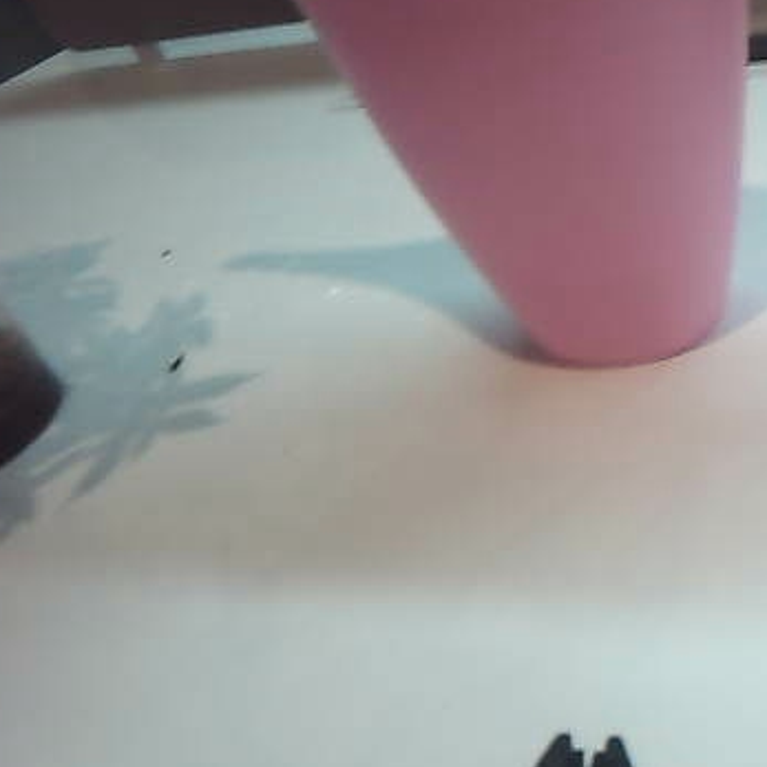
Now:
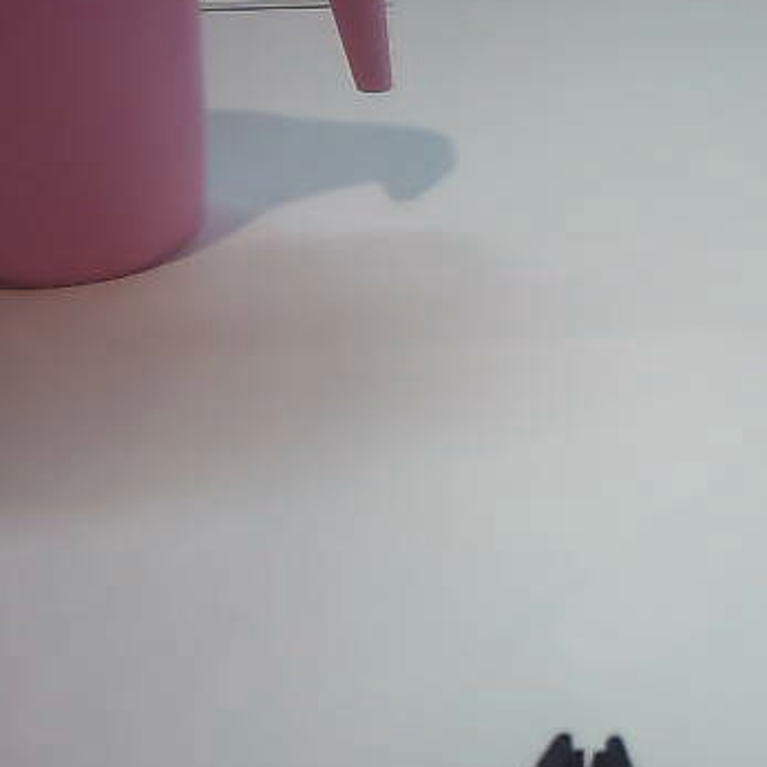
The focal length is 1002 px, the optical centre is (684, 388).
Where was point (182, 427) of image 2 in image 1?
[715, 532]
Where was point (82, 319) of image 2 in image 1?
[621, 402]
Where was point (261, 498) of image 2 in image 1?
out of view
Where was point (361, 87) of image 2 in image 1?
out of view
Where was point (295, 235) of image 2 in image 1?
out of view
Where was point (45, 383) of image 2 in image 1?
[592, 468]
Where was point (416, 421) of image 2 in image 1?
out of view
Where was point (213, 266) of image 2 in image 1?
[733, 353]
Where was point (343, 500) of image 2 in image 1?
out of view
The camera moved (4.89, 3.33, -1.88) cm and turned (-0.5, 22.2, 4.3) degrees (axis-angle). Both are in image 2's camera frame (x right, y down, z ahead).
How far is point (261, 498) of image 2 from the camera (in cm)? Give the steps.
Same point in image 1: out of view, so can't triangulate
Depth by eye ≈ 28.7 cm
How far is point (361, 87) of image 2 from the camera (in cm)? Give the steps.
Same point in image 1: out of view, so can't triangulate
Depth by eye ≈ 37.6 cm
